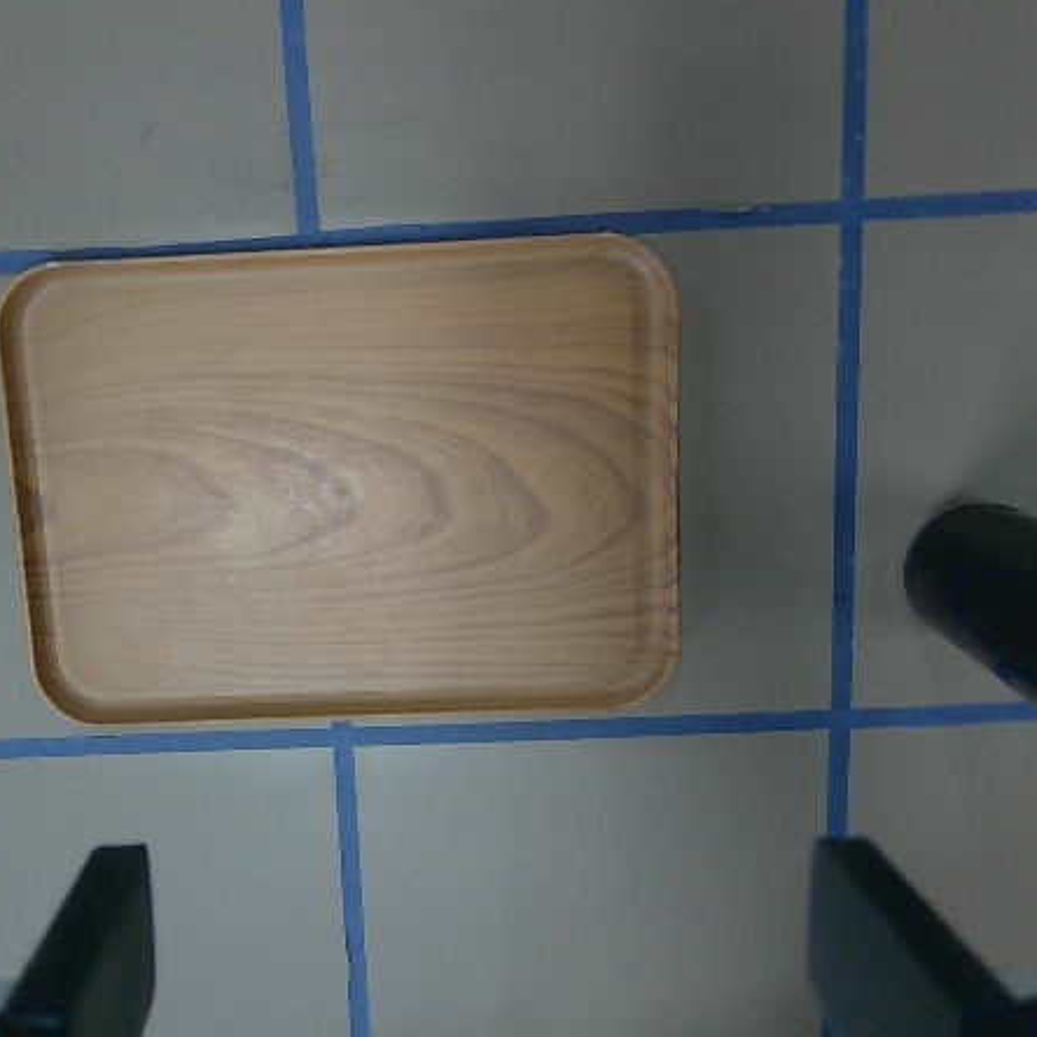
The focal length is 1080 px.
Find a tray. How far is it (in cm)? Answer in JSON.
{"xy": [328, 482], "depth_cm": 51.4}
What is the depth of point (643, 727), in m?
0.532
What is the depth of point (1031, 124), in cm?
47.5
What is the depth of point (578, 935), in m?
0.553
